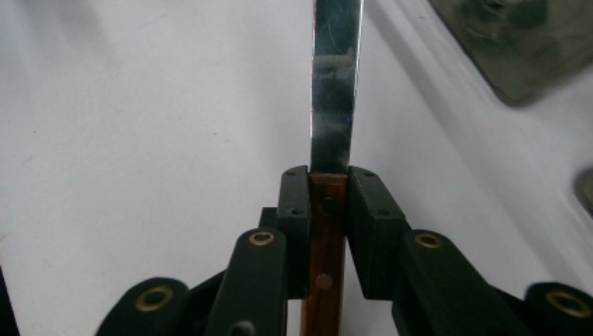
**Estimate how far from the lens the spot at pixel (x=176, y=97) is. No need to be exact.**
~17 centimetres

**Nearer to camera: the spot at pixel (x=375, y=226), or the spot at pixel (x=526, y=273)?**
The spot at pixel (x=375, y=226)

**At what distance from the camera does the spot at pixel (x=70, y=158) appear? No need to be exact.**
~17 centimetres

